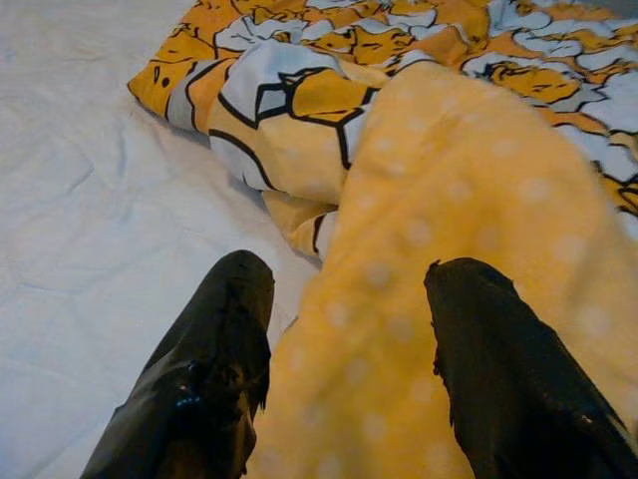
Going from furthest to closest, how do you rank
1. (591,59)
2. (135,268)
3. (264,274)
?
(591,59)
(135,268)
(264,274)

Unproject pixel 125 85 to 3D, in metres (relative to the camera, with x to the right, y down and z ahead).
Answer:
(-0.250, -0.194, 0.527)

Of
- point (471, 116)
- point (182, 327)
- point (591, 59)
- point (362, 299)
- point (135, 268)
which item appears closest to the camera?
point (182, 327)

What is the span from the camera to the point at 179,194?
0.350m

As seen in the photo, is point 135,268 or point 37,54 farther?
point 37,54

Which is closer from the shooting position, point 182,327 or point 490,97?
point 182,327

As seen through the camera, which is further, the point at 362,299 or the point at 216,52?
the point at 216,52

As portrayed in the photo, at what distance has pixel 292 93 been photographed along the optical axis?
1.006 ft

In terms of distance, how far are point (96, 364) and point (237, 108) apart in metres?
0.201

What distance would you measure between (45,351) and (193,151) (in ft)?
0.740

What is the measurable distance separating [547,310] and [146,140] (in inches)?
15.80

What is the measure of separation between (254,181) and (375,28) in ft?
1.718

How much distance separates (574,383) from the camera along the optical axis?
0.060 meters

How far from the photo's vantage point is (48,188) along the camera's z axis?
35.7 centimetres

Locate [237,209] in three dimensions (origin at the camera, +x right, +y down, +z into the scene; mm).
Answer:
(-66, -21, 334)

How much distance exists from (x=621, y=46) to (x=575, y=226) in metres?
0.686

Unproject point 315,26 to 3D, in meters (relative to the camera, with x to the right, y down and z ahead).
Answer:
(-0.004, -0.352, 0.685)

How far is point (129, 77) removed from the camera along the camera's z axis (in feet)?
1.798

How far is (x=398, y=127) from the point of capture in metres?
0.253

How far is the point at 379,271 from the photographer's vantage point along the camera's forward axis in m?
0.178

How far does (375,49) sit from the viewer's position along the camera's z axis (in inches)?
24.89

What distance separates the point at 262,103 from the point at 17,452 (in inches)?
9.86

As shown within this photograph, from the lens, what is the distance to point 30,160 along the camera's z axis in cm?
39.3
